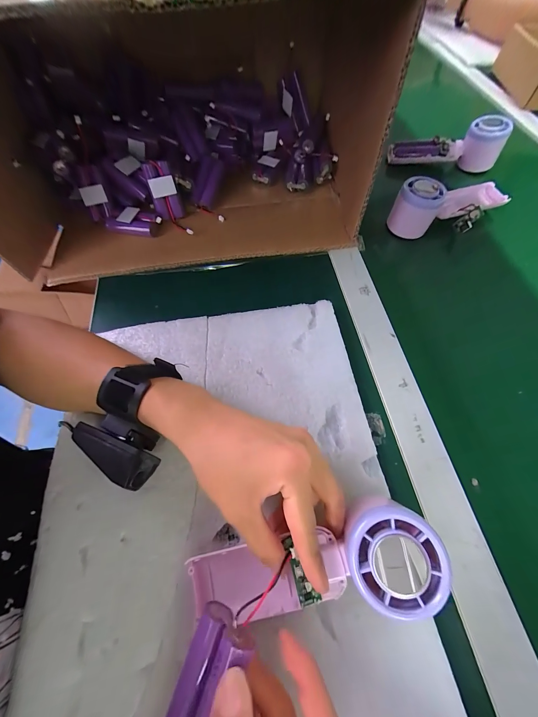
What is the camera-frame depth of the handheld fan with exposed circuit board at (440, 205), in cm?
37.5
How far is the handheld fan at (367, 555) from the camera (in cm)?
17.8
